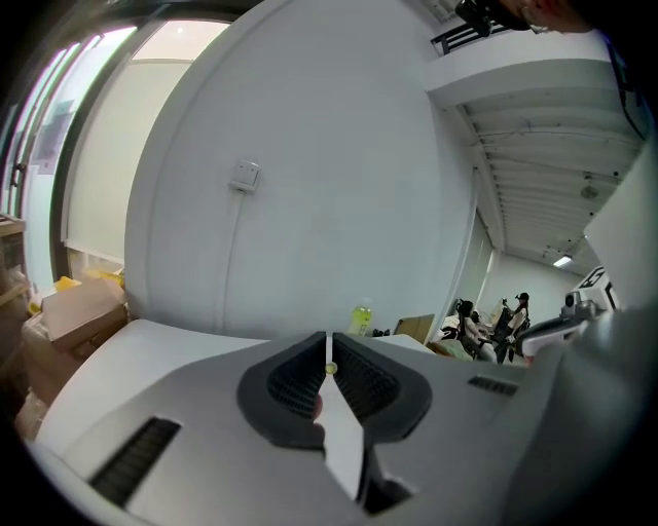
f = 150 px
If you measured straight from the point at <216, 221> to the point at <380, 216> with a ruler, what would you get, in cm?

65.9 centimetres

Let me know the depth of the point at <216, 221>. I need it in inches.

15.9 inches

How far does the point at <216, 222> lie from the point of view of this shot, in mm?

405 millimetres

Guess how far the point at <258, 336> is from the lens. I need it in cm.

55.1 centimetres

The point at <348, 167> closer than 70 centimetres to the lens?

yes

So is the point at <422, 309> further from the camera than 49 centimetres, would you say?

yes

